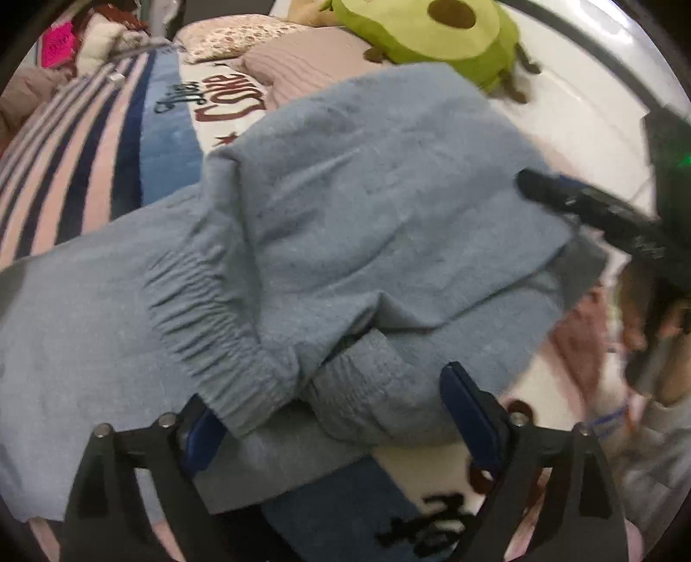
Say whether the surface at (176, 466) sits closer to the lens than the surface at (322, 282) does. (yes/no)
Yes
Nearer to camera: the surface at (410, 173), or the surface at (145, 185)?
The surface at (410, 173)
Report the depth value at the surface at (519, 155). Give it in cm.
12.9 centimeters
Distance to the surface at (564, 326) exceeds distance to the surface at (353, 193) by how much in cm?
7.7 centimeters
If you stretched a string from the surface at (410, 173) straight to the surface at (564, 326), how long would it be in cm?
22.5 centimeters
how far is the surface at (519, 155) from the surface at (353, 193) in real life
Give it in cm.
12.0 centimeters
